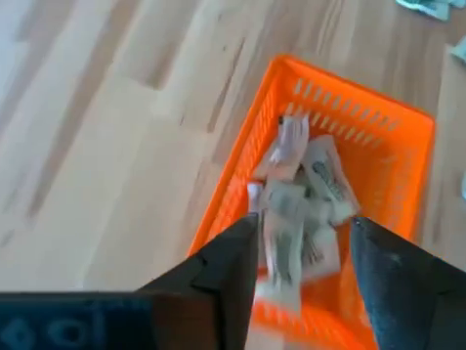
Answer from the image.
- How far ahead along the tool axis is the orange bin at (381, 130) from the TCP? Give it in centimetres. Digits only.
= 12.6
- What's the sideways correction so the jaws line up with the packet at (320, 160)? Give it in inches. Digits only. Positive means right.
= +0.7
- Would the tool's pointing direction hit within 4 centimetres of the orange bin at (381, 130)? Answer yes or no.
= No
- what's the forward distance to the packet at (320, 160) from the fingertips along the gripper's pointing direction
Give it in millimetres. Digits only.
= 128
